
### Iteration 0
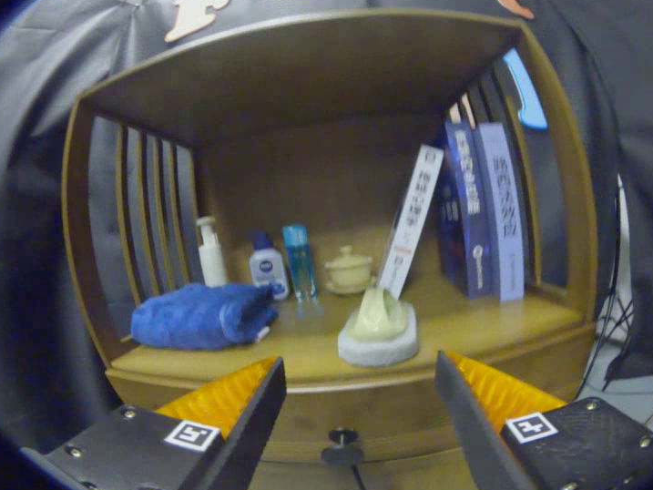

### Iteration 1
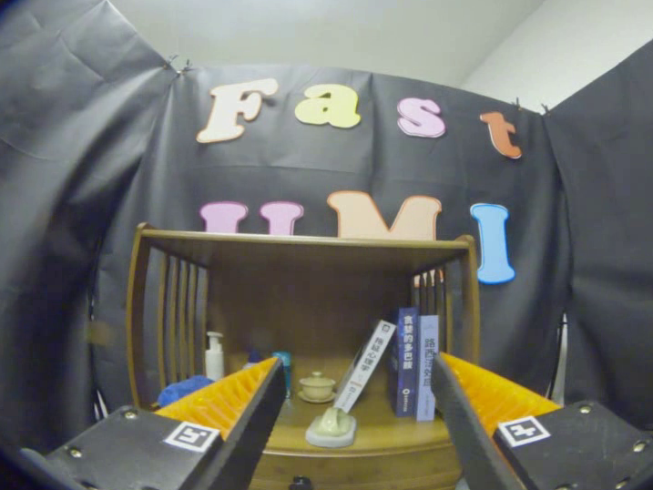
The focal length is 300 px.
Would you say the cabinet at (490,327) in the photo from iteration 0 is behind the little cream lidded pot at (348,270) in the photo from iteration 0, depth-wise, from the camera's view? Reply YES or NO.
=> NO
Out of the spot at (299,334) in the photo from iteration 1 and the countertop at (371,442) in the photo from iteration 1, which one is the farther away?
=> spot at (299,334) in the photo from iteration 1
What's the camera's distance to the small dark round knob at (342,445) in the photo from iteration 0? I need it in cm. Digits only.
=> 19.7
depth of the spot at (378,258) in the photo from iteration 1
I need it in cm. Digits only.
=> 54.2
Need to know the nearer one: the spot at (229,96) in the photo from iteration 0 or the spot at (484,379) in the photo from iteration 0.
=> spot at (484,379) in the photo from iteration 0
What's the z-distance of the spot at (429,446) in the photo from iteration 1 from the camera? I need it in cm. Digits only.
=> 34.3
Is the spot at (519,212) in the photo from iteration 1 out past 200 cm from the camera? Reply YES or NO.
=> NO
